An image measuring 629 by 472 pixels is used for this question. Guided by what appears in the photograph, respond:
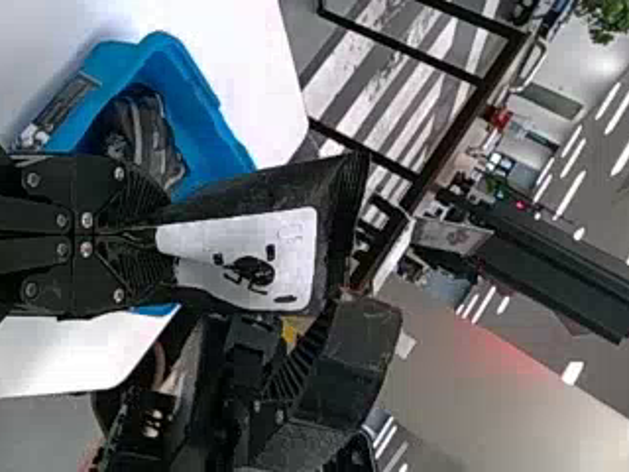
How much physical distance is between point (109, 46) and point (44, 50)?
4.9cm

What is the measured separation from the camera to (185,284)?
19.1 centimetres

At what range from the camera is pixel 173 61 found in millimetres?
362

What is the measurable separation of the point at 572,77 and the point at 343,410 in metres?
9.76

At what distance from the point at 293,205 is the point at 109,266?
81mm

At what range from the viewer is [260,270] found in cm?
17.6

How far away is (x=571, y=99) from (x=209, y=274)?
9.71 m

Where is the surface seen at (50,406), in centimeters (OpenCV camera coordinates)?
(-110.1, 70.9, 173.4)

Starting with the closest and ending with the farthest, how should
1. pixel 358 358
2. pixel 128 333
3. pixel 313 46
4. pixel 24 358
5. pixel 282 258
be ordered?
pixel 358 358, pixel 282 258, pixel 24 358, pixel 128 333, pixel 313 46

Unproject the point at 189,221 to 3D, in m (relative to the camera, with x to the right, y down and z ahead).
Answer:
(-0.052, -0.006, 0.176)

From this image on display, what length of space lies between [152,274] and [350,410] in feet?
0.34

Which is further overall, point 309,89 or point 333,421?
point 309,89

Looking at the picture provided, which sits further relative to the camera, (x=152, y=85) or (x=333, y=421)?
(x=152, y=85)

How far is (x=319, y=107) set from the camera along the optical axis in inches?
106.03

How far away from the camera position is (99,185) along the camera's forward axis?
168 mm

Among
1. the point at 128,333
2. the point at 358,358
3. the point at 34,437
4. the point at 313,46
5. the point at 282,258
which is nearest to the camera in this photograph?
the point at 358,358

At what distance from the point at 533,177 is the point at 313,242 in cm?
923.5

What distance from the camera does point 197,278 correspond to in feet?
0.61

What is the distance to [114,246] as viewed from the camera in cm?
17.4

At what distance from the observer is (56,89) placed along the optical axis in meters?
0.35

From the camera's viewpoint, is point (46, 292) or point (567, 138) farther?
point (567, 138)

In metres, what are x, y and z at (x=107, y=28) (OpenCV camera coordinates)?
(-0.182, -0.182, 0.365)

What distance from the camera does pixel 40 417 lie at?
1.71 metres
